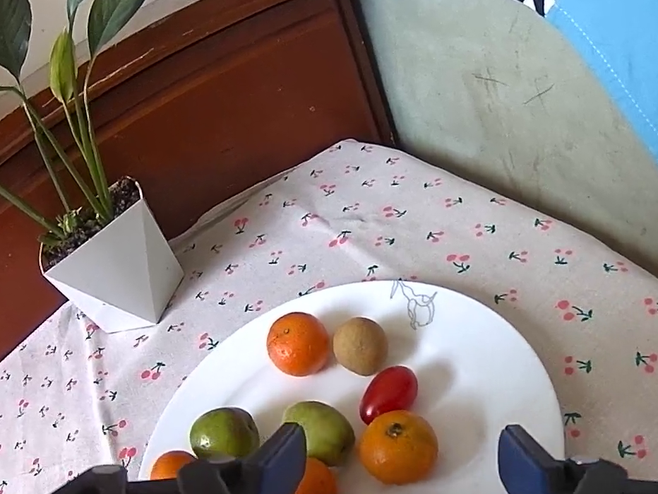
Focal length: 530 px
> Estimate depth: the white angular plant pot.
324 mm
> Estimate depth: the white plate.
232 mm
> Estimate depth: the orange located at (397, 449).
199 mm
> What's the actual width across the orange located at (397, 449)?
30 mm
